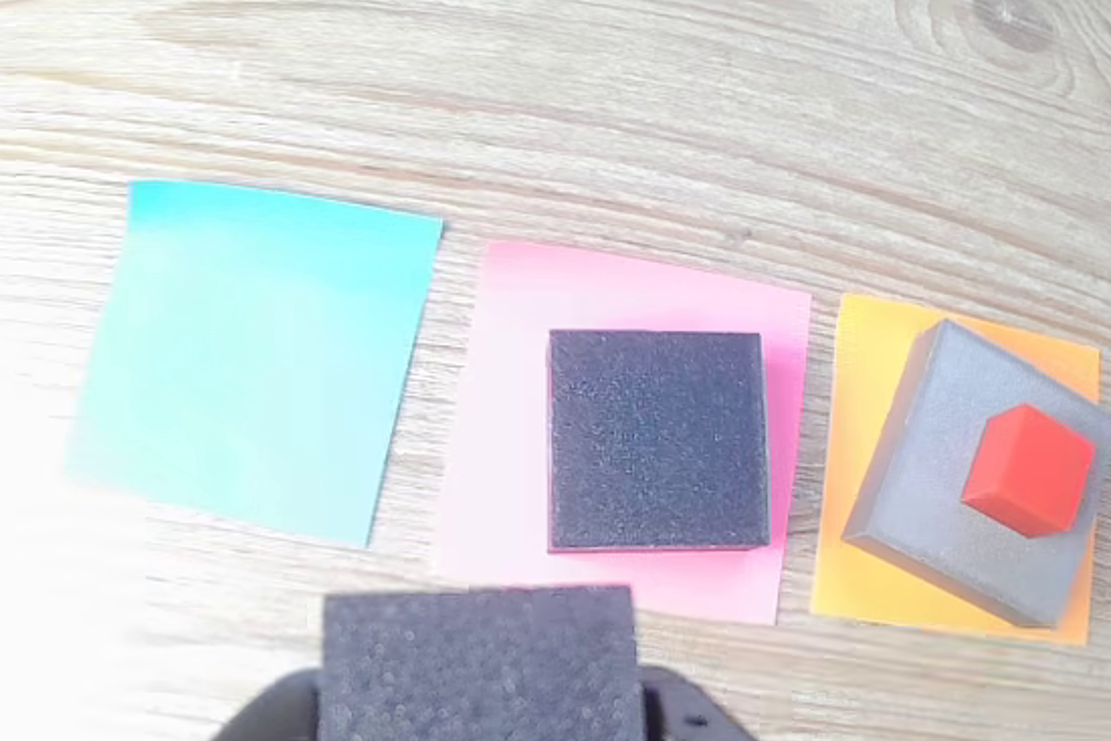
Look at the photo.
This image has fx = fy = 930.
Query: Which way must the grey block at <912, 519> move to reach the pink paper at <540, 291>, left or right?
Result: left
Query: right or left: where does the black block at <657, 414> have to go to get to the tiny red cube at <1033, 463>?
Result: right
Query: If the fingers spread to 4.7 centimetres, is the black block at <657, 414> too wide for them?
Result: Yes
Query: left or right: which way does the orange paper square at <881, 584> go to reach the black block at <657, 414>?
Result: left
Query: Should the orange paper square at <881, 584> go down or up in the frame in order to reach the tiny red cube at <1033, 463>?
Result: up
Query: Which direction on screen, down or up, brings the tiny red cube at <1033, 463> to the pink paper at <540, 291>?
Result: up
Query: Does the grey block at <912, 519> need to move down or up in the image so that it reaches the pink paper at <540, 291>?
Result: up
